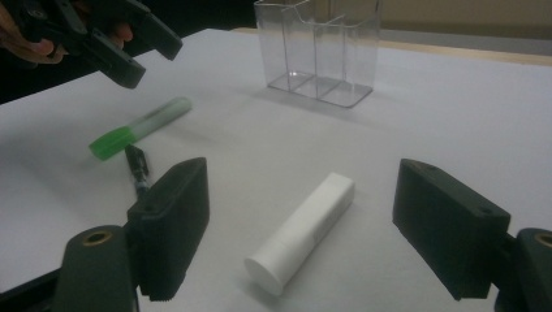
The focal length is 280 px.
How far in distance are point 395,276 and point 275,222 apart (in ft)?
0.269

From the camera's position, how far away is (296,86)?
0.343 m

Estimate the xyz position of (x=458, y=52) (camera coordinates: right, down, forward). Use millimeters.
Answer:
(294, -166, 451)

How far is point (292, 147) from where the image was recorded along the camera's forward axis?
0.879ft

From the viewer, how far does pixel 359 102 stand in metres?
0.320

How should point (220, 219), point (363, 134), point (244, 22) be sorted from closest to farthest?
point (220, 219) → point (363, 134) → point (244, 22)

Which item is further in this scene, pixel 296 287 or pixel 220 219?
pixel 220 219

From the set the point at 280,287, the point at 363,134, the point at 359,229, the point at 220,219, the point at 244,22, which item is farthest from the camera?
the point at 244,22

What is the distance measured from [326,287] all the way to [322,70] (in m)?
0.221

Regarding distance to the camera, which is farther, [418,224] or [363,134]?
[363,134]

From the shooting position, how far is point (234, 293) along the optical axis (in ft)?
0.538

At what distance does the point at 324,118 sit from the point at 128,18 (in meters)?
0.212

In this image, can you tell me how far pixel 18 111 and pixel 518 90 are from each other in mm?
641

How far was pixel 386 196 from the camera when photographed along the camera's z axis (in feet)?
0.682

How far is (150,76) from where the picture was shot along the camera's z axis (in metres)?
0.461

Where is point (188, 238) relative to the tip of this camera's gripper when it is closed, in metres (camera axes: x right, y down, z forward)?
(-0.033, 0.017, -0.033)

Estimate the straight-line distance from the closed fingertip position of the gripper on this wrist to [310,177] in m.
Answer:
0.123

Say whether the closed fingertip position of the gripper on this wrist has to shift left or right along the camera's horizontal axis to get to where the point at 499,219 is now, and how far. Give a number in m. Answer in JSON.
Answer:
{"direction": "right", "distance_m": 0.043}

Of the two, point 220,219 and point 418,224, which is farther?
point 220,219

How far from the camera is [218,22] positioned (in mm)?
1210

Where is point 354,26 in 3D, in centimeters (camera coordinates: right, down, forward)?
(7.2, -11.8, 25.7)

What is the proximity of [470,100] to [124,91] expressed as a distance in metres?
0.452

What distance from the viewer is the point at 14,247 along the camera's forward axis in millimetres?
210

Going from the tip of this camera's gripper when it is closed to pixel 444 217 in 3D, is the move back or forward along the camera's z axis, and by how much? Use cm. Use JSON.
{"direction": "back", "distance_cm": 3.6}

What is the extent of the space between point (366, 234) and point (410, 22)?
172.4cm

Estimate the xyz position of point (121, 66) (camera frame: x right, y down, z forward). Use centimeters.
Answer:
(-11.5, -6.7, 21.1)

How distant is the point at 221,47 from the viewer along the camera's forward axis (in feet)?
1.772
